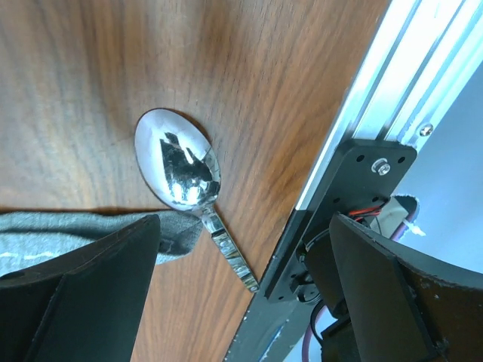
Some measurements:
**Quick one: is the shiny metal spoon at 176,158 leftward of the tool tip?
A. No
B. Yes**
B.

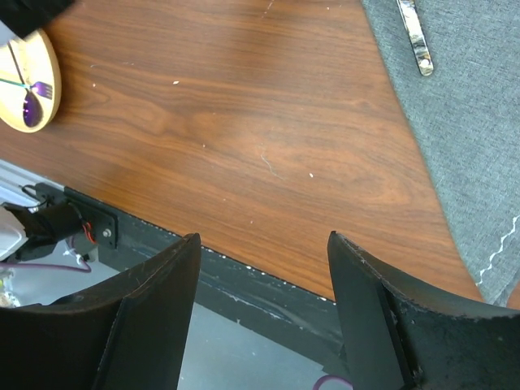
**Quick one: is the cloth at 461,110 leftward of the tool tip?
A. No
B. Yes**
A.

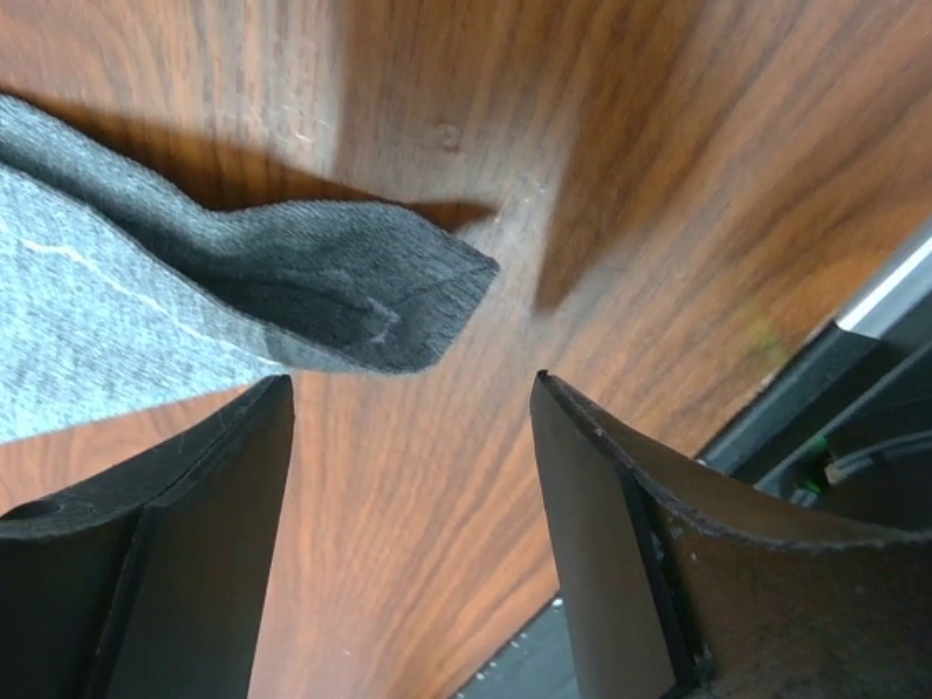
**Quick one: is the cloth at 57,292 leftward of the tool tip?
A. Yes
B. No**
A.

